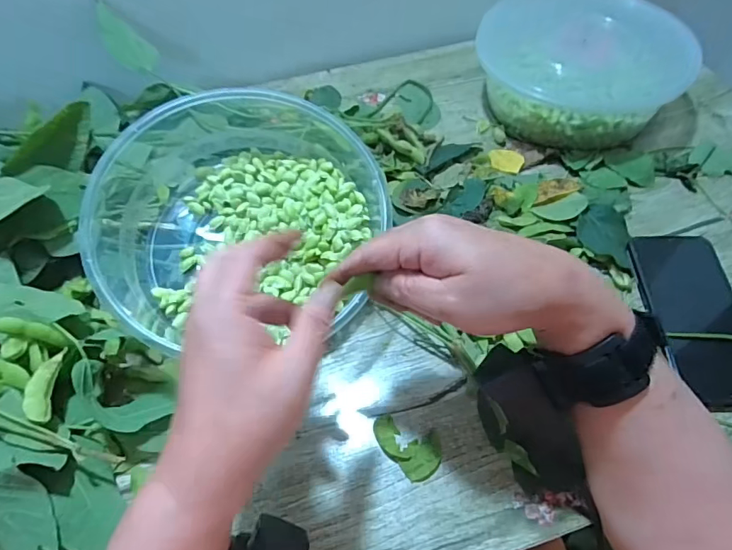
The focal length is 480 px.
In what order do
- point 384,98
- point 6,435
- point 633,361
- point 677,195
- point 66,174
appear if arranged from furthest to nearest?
point 384,98 > point 677,195 > point 66,174 > point 6,435 > point 633,361

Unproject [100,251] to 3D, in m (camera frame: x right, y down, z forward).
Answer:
(-0.239, -0.020, 0.444)

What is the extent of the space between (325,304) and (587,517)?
0.793 ft

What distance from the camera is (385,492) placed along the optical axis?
0.346 metres

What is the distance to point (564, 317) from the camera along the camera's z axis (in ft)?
0.796

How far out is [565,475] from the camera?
1.110 ft

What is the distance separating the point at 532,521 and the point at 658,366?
0.485 ft

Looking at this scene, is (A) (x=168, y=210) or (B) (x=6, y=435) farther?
(A) (x=168, y=210)

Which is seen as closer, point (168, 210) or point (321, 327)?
point (321, 327)

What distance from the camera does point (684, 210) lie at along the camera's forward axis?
0.484m

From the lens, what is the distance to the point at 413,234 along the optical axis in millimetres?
258

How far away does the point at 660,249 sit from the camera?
0.446 m

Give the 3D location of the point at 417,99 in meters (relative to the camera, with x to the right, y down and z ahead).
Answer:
(0.065, -0.219, 0.605)

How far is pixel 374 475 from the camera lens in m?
0.353

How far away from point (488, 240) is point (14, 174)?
1.390ft

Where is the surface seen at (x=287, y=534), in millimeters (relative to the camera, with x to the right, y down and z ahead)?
(-46, 153, 280)

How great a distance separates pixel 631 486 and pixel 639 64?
450 millimetres

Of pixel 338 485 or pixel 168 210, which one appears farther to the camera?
pixel 168 210

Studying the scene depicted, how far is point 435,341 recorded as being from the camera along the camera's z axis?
1.352 feet

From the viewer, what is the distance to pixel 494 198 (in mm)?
485

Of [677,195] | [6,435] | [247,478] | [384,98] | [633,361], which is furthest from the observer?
[384,98]

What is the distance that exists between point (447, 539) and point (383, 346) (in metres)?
0.157

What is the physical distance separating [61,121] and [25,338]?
21.4cm
